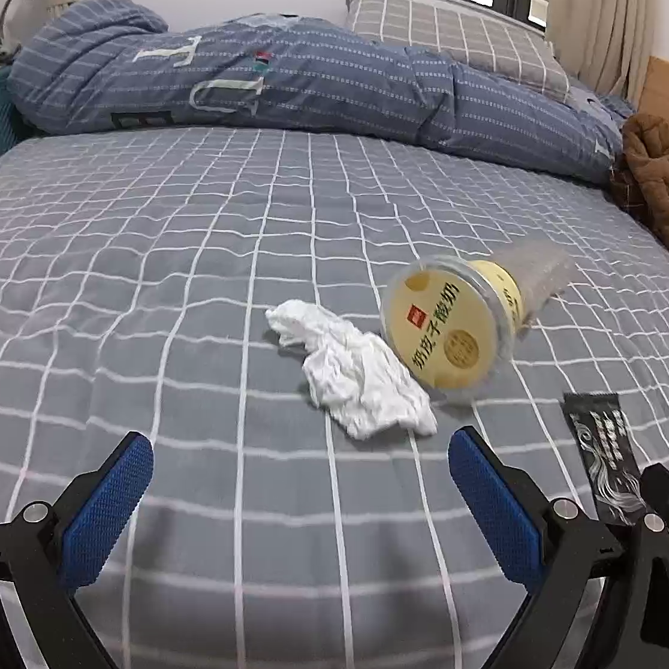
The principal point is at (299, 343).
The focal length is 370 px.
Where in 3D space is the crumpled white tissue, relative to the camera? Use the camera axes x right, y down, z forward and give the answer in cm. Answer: (3.3, 2.3, 20.1)
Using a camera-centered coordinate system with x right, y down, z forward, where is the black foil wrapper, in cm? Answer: (21.0, 7.6, 18.3)
